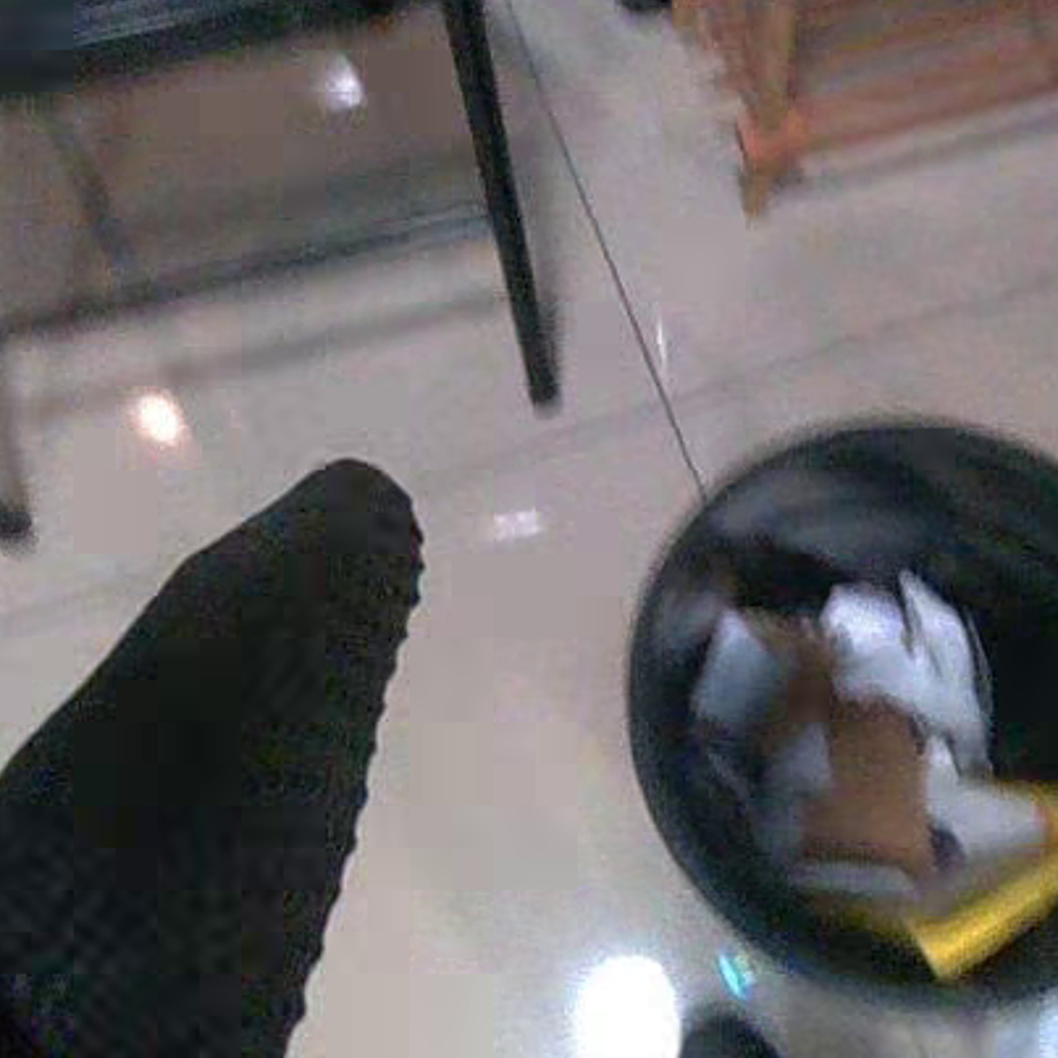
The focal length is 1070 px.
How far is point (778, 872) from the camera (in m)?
0.522
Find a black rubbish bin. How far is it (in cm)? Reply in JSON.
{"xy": [991, 521], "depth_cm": 54.0}
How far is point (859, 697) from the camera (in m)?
0.585
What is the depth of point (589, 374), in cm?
77.7
